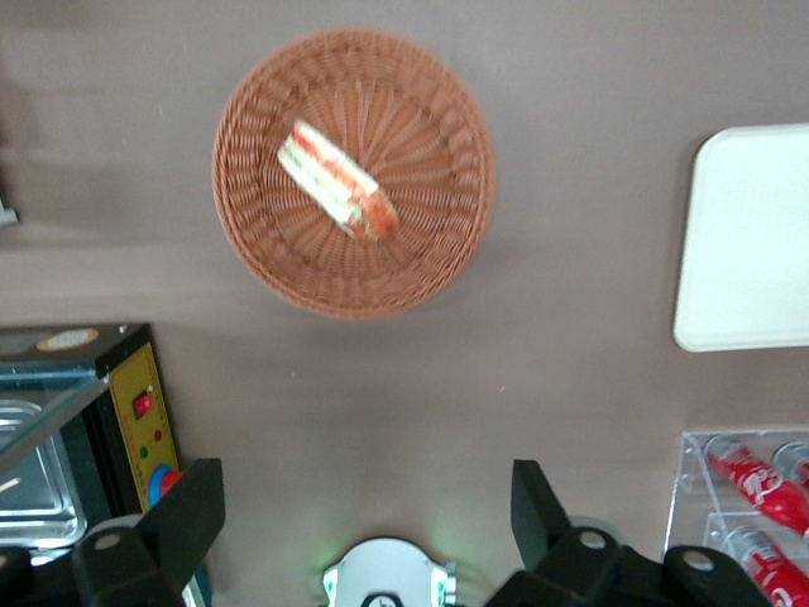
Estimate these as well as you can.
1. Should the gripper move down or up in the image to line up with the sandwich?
Up
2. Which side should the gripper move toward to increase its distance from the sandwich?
Right
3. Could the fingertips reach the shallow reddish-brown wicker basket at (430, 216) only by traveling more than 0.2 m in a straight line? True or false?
True
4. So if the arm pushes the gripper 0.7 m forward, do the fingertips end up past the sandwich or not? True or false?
True
